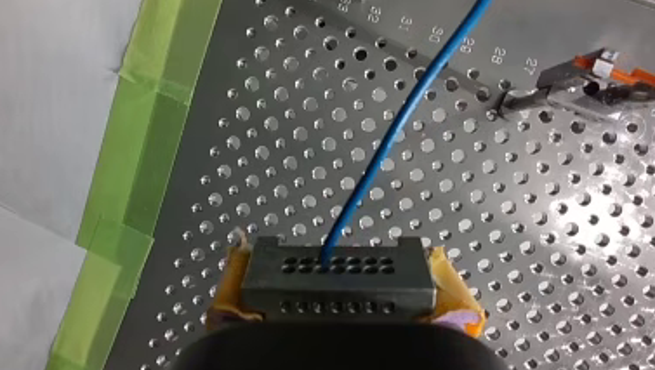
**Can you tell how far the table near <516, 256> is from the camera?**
~13.1 inches

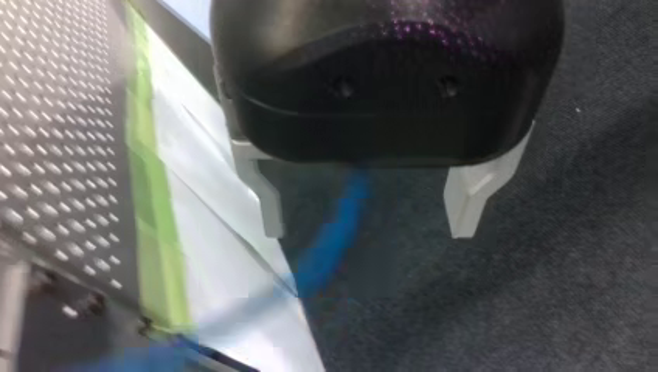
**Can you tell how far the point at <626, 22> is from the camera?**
~29.1 inches

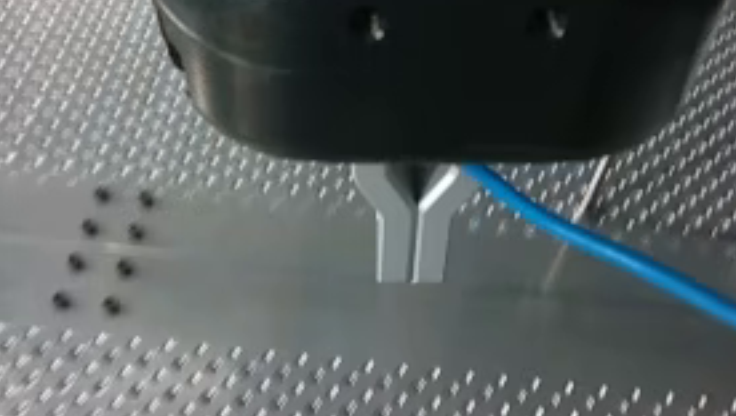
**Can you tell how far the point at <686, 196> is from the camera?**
~23.8 inches

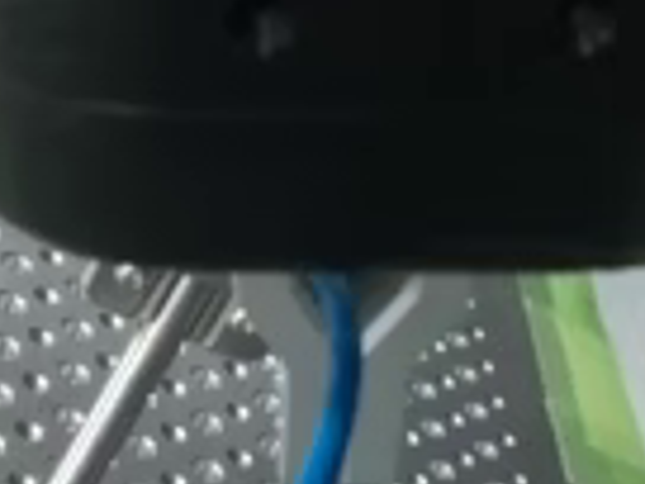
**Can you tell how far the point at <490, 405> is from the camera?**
~19.0 inches

